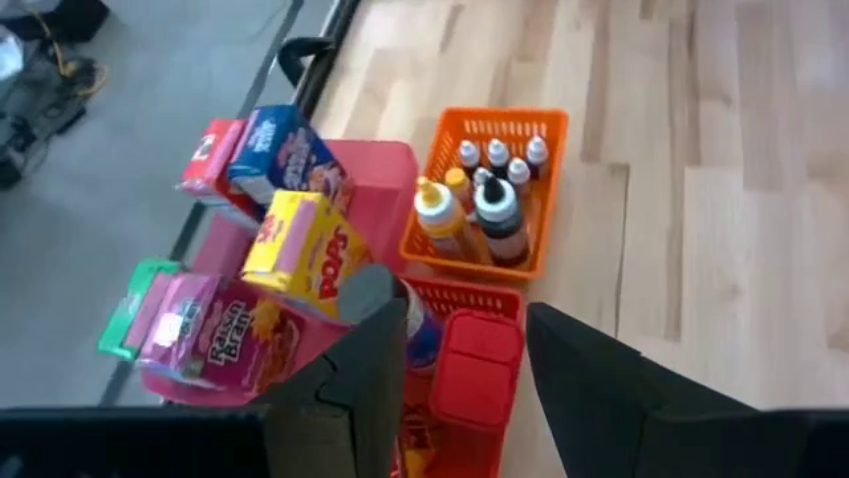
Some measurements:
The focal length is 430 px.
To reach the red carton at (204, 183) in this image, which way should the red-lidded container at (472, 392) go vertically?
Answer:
Up.
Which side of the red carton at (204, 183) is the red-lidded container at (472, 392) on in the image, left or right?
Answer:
Right.
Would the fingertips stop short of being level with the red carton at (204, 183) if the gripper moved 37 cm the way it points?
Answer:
Nope.
